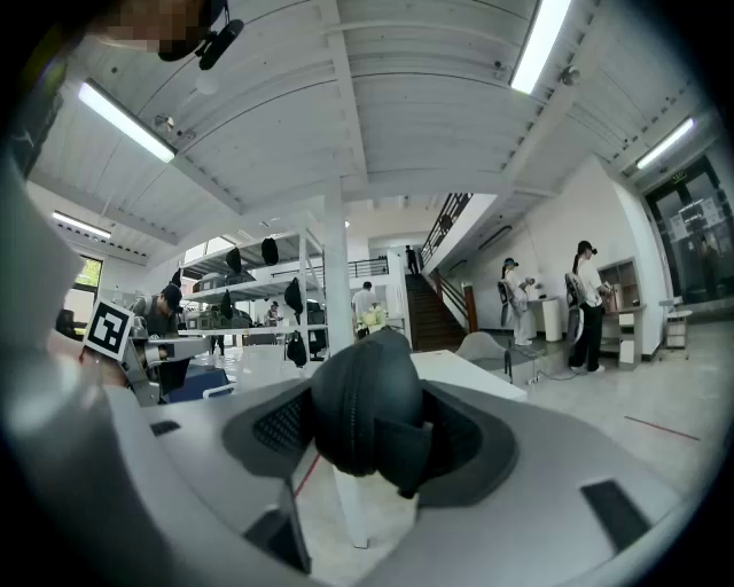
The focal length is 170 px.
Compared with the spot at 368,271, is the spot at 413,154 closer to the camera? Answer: yep
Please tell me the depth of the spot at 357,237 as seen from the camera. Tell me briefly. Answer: Looks like 7.49 m.
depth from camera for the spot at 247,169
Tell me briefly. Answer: It's about 1.57 m away.
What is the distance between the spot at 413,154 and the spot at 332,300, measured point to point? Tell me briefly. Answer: They're about 1.99 m apart.
